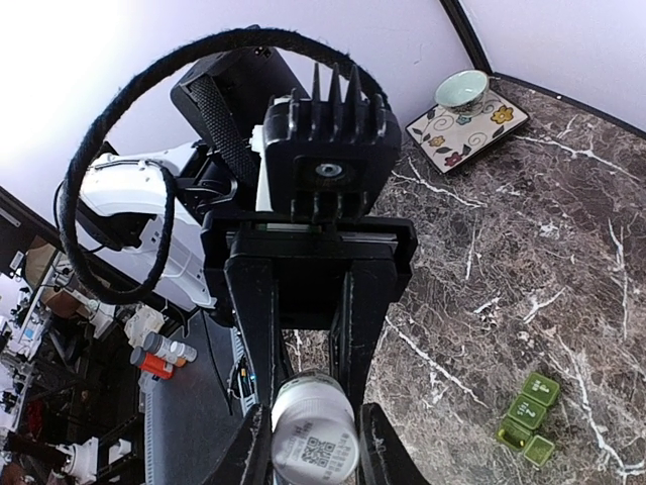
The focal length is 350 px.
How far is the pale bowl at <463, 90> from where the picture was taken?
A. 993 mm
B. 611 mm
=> B
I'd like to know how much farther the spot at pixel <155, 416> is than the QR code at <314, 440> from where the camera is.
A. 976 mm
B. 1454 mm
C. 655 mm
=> C
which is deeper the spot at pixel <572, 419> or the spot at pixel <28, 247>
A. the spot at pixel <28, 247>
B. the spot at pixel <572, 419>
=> A
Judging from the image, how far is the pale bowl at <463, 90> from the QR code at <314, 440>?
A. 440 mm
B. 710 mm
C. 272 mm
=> B
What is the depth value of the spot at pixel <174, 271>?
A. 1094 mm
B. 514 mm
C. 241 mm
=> B
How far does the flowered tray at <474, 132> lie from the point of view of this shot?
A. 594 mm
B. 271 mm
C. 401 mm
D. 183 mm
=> A
